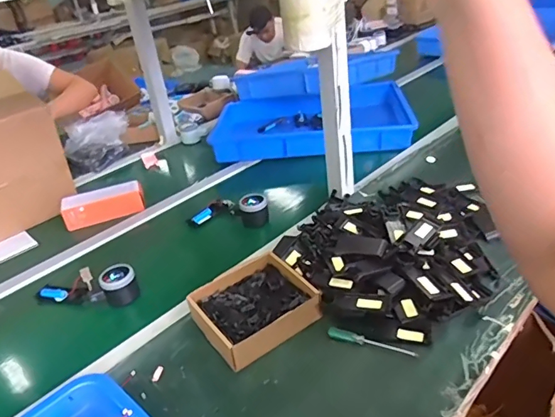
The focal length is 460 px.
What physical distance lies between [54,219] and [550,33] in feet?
5.966

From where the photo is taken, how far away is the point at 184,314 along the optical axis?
753 millimetres

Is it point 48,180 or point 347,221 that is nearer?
point 347,221

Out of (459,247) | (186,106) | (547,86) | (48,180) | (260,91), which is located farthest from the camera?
(186,106)

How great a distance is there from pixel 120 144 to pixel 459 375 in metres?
1.144

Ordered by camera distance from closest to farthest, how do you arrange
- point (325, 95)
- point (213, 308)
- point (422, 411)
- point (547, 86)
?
point (547, 86) < point (422, 411) < point (213, 308) < point (325, 95)

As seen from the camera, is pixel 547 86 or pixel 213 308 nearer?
pixel 547 86

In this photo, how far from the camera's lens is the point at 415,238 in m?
0.772

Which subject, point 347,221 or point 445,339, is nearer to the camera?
point 445,339

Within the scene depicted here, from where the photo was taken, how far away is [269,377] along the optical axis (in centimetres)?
63.8

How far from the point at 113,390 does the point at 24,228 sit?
24.18 inches

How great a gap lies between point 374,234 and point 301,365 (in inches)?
10.52

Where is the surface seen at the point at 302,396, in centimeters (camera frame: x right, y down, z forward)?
(3.3, 24.8, 61.1)

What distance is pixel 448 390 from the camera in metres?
0.580

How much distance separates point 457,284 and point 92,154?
1082 millimetres

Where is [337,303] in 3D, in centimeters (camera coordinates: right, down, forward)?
(9.0, 14.3, 69.8)

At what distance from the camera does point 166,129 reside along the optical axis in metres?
1.453

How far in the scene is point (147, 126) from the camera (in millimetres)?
1455

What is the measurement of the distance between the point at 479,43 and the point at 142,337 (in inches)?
24.21

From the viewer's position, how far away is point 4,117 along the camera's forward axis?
99.1 cm

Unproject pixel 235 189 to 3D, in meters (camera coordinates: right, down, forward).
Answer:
(-0.120, -0.053, 1.329)

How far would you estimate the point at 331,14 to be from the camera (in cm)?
78.2

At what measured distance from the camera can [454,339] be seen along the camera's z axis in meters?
0.640
